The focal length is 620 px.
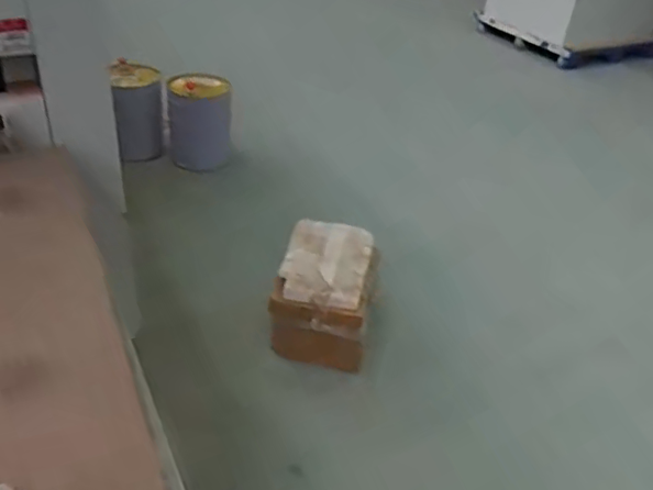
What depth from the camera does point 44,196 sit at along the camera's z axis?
1004 millimetres

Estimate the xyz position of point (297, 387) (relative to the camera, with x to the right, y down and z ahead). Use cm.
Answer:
(-8.8, 43.0, 187.6)

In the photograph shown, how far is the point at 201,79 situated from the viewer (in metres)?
2.742

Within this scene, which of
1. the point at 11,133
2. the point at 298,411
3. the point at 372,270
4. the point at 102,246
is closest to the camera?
the point at 11,133

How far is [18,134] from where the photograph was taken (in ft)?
3.726

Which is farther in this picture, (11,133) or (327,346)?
(327,346)

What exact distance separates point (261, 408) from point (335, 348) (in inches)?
18.56

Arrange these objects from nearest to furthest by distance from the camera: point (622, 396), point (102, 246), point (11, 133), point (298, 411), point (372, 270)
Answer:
point (11, 133) < point (102, 246) < point (298, 411) < point (372, 270) < point (622, 396)

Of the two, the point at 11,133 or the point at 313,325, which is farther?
the point at 313,325

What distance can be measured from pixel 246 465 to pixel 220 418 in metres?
0.135

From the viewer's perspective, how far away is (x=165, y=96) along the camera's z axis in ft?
9.232

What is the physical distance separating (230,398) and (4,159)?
27.27 inches

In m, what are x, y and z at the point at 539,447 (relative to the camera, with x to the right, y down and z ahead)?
(0.514, 0.490, 1.499)

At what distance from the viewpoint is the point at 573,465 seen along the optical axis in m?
1.471

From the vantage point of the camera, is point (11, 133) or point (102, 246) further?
point (102, 246)

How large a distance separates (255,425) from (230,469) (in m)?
0.120

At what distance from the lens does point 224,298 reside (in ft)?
6.163

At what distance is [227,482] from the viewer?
1.450m

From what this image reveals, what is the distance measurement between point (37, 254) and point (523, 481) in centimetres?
119.6

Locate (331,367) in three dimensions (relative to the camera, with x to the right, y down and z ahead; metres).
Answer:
(0.015, 0.373, 1.887)

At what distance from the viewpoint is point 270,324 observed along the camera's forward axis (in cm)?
185.5

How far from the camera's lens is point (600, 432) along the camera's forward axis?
4.797ft

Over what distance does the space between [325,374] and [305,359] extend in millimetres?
77
